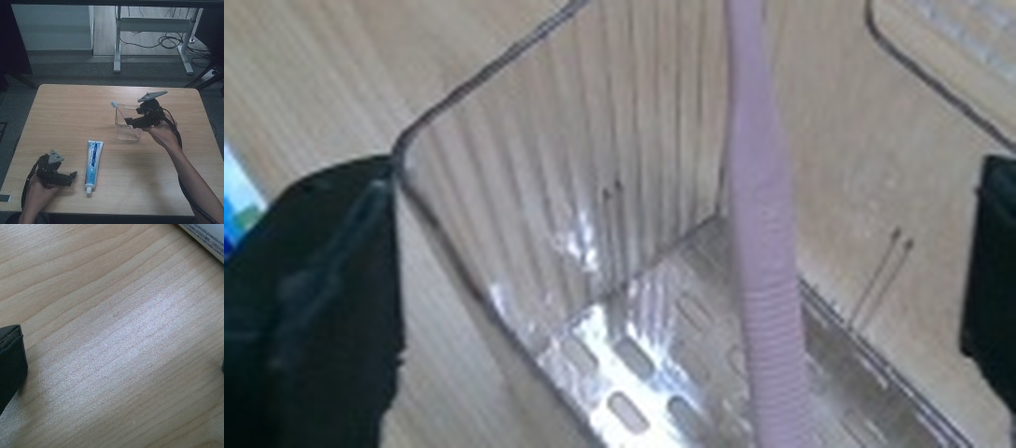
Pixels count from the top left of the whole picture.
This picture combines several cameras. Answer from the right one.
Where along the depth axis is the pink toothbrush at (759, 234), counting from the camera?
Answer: 6.9 inches
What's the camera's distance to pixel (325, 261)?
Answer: 3.1 inches
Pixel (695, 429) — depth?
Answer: 9.3 inches
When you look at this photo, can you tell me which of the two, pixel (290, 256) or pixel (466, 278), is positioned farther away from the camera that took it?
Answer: Pixel (466, 278)
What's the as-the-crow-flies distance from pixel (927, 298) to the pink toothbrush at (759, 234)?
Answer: 2.4 inches
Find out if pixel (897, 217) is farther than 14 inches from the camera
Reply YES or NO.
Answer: NO
